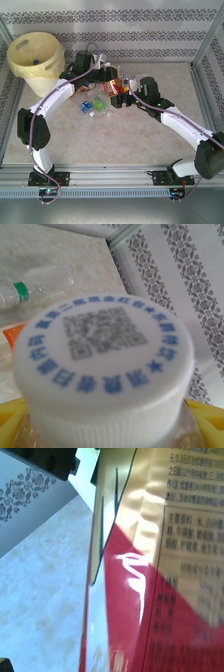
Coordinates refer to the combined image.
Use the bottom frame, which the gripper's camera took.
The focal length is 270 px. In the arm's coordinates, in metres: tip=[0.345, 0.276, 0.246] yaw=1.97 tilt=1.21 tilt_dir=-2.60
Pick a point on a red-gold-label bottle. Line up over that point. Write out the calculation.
Red-gold-label bottle: pixel (197, 608)
Going straight down, the gripper lands at: (145, 671)
Error right in the image ≈ 0.025 m
Error up in the image ≈ 0.000 m
Image right, in the arm's axes = (cos(yaw), sin(yaw)) = (cos(1.97), sin(1.97)) = (-0.389, 0.921)
Image up, in the arm's axes = (-sin(yaw), cos(yaw)) = (-0.921, -0.389)
Move = error right · image right + error up · image up = 0.025 · (-0.389, 0.921) + 0.000 · (-0.921, -0.389) = (-0.010, 0.023) m
Goal = tip + move = (0.345, 0.276) + (-0.010, 0.023) = (0.335, 0.299) m
Distance to move = √((-0.010)² + 0.023²) = 0.025 m
Already lined up (within 0.02 m)? 0.025 ≥ 0.02, so no
